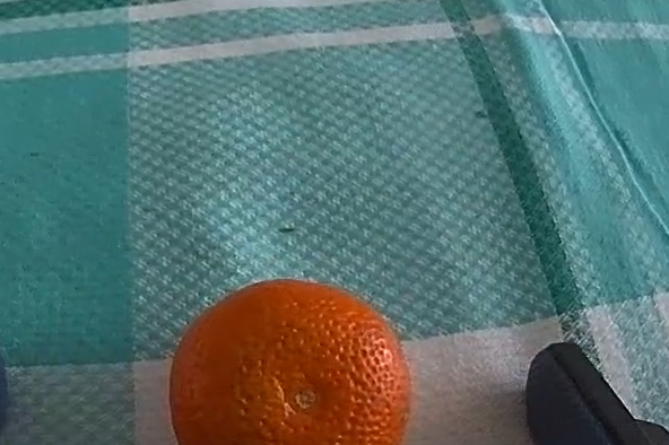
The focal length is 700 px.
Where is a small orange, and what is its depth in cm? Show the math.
Pixel: (285, 378)
Endpoints: (170, 396), (409, 396)
Size in pixels = 409 − 170 = 239 px
Real size ≈ 3.3 cm
Distance from the camera = focal length × real size / size in pixels = 700 × 3.3 / 239 = 9.7 cm
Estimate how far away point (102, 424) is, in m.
0.11
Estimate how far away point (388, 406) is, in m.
0.09
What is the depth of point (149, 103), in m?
0.15
